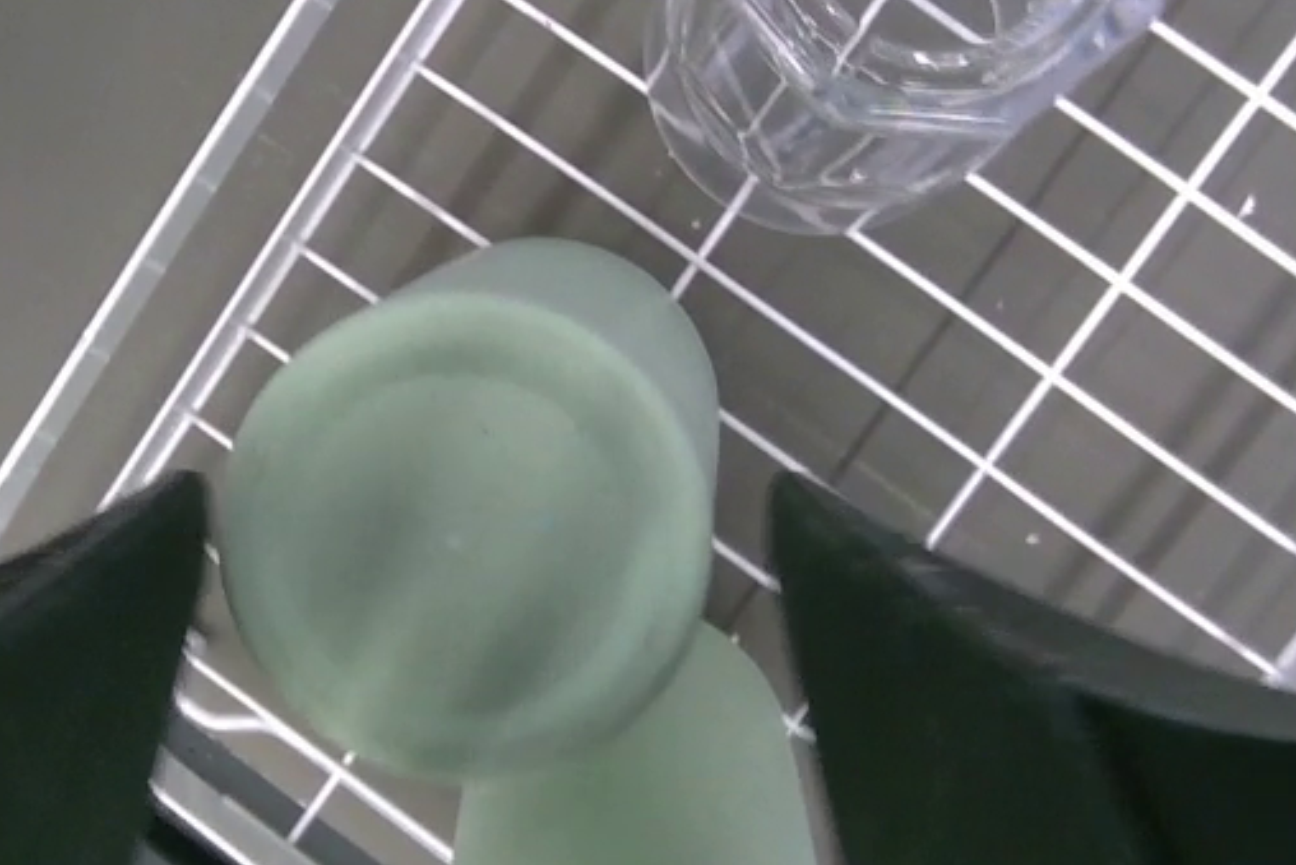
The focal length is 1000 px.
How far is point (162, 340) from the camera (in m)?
0.302
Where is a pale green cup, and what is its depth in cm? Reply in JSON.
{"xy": [470, 483], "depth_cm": 11.7}
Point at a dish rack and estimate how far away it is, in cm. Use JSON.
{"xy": [1060, 373], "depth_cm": 27.6}
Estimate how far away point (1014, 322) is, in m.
0.276
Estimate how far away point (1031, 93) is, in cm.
14.8
